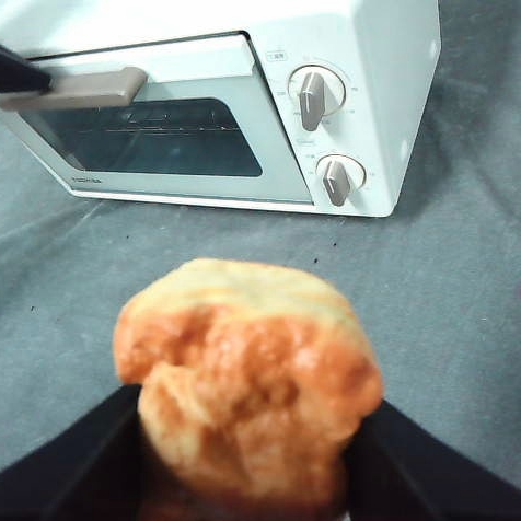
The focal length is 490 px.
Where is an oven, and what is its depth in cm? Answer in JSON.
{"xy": [374, 66], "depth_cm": 29.9}
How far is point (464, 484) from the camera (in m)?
0.071
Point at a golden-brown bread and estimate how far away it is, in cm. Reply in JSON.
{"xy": [243, 330], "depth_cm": 8.3}
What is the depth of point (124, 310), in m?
0.097
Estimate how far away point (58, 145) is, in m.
0.496
